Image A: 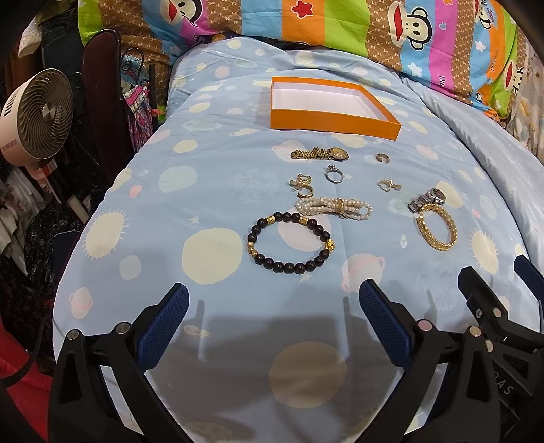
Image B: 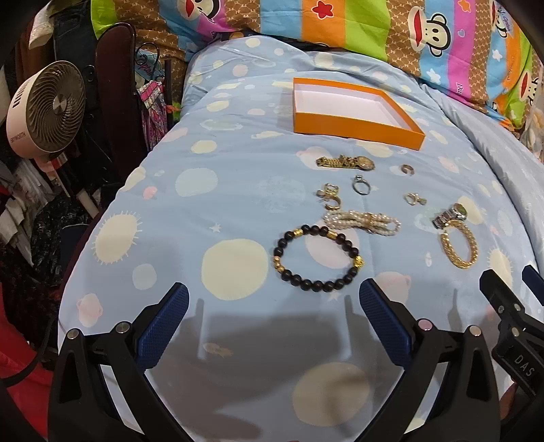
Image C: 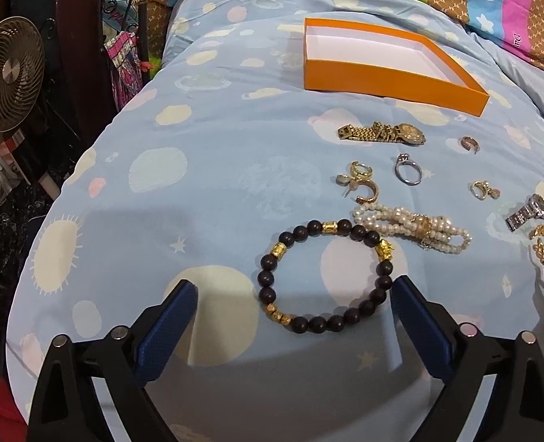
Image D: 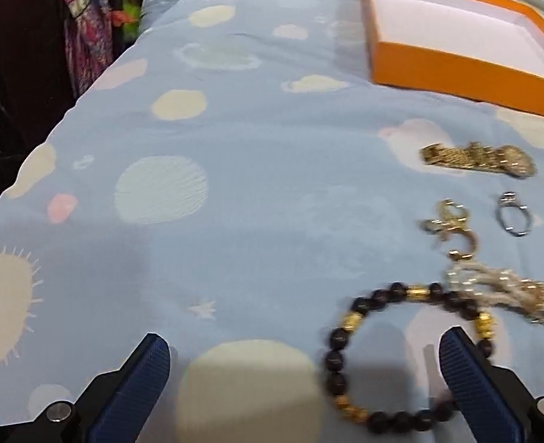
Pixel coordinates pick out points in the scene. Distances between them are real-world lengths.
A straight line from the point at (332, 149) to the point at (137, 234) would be 4.2 inches long.
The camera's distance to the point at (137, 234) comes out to 6.3 inches.
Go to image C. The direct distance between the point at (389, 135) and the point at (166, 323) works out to 7.4 inches.
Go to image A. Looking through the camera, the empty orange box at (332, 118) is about 10.3 inches away.
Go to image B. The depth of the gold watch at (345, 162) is 9.0 inches.
